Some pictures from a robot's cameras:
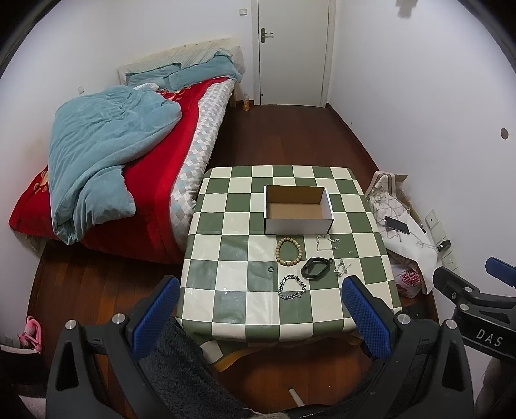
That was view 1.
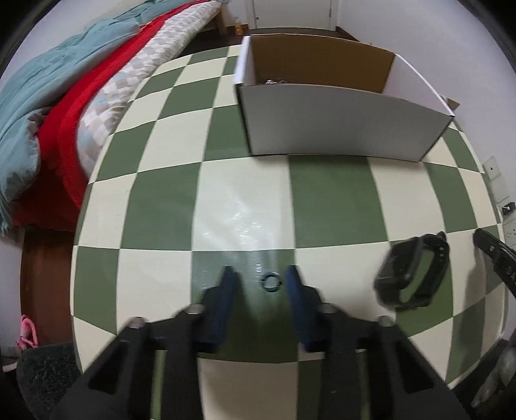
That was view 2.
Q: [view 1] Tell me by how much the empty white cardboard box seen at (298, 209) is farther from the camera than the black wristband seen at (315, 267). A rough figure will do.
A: ~5 in
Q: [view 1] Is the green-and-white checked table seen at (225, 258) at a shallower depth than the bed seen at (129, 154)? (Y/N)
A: Y
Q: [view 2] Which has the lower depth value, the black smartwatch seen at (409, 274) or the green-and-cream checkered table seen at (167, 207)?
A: The black smartwatch
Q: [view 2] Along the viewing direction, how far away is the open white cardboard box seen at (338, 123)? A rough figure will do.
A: ~5 in
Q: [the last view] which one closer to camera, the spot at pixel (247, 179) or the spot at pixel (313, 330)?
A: The spot at pixel (313, 330)
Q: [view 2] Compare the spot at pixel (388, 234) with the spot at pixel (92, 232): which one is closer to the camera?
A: The spot at pixel (388, 234)
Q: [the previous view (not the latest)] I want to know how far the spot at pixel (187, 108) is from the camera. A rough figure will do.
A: ~40 in
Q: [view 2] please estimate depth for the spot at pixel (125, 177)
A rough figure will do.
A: ~7 in
